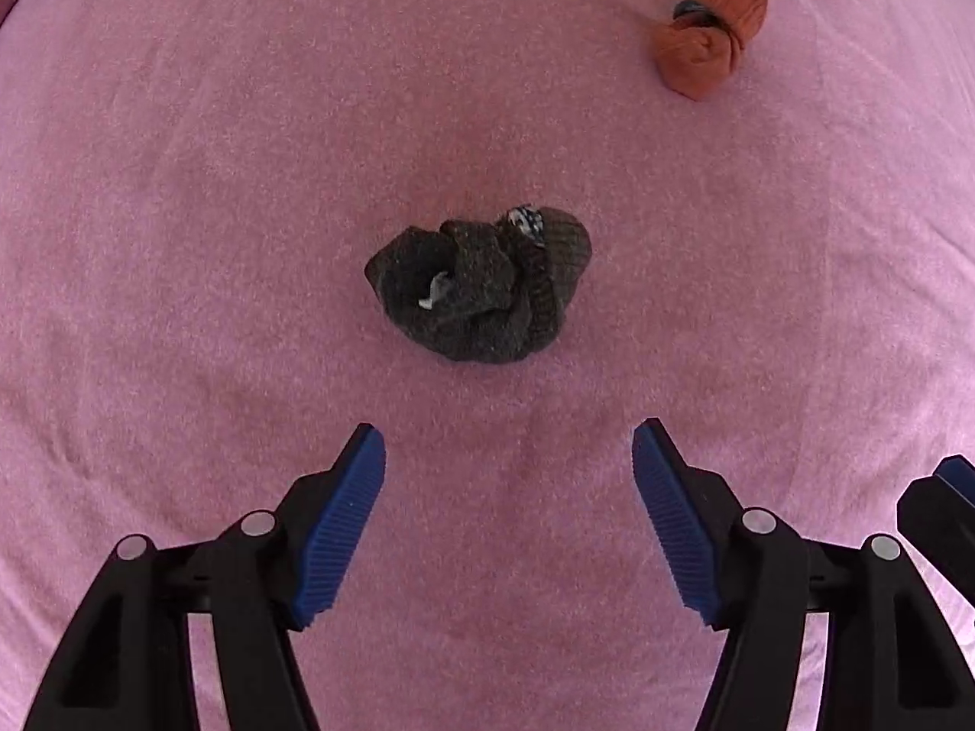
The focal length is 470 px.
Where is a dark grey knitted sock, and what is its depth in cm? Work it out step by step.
Pixel: (487, 293)
Edges: (384, 309), (582, 271)
Apparent size = sqrt((582 - 384)^2 + (309 - 271)^2) = 202 px
Actual size: about 6.4 cm
Distance from the camera = focal length * actual size / apparent size = 470 * 6.4 / 202 = 14.9 cm
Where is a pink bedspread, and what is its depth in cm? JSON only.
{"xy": [322, 27], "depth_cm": 19.5}
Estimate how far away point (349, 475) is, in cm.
9.5
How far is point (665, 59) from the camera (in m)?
0.21
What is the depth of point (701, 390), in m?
0.19
